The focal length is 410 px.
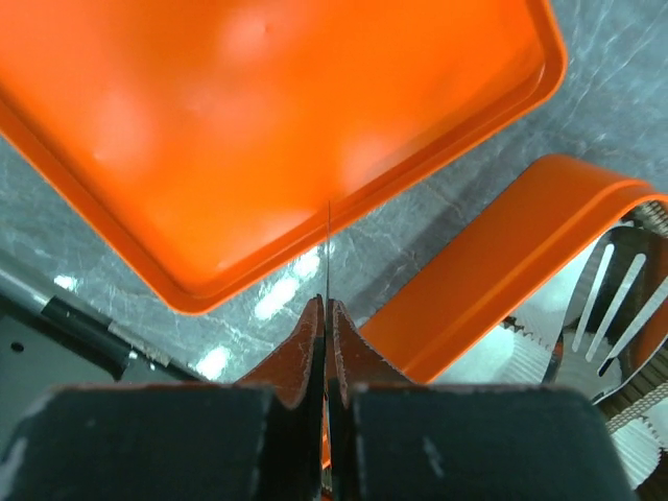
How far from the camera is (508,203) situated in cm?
18.4

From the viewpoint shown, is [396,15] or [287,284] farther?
[287,284]

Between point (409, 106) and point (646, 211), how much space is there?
100 millimetres

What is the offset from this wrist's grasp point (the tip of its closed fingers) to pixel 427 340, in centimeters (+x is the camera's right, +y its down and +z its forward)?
(4.2, 1.7, 2.1)

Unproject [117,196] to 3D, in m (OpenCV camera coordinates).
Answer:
(-0.097, -0.025, 0.183)

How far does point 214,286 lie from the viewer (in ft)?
0.667

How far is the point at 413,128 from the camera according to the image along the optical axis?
0.586ft

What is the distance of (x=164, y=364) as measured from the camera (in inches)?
8.81

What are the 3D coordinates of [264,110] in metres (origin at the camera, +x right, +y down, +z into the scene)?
(-0.029, -0.060, 0.172)

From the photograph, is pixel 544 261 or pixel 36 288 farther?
pixel 36 288

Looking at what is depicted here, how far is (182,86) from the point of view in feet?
0.546

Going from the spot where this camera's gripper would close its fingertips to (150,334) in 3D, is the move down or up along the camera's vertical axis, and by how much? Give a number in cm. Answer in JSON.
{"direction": "down", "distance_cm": 2.3}

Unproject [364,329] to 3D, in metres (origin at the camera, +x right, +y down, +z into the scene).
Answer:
(0.017, 0.041, 0.216)

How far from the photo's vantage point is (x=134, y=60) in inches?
6.36

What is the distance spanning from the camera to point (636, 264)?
0.621ft

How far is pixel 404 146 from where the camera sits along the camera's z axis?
182 millimetres

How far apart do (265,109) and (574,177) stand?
0.423 feet

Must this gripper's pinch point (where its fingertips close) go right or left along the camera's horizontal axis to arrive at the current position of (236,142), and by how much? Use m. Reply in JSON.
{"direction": "left", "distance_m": 0.040}

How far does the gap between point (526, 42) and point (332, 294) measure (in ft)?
0.467

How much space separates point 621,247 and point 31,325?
0.288 metres

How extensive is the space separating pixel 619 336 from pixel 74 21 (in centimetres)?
27.8

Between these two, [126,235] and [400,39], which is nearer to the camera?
[400,39]

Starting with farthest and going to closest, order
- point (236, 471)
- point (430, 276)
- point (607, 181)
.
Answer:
point (430, 276), point (607, 181), point (236, 471)

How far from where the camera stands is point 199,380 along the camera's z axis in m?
0.229

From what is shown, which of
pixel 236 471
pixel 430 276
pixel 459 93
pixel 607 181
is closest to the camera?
pixel 236 471

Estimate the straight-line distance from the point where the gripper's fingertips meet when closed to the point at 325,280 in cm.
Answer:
5.9

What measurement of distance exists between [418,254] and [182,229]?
115mm
